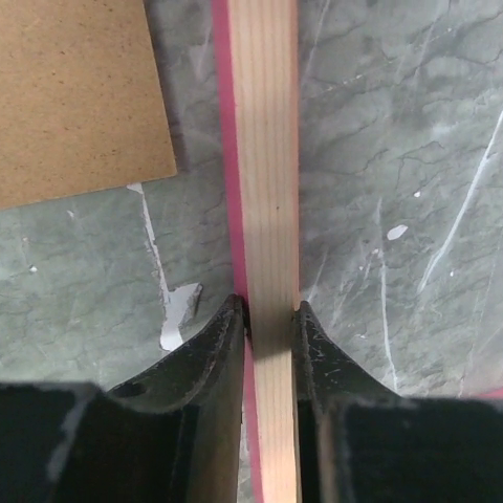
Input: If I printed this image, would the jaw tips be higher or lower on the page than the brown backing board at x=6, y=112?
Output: Lower
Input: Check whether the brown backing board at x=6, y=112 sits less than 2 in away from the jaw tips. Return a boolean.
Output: False
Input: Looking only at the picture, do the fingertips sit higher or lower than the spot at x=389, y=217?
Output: Lower
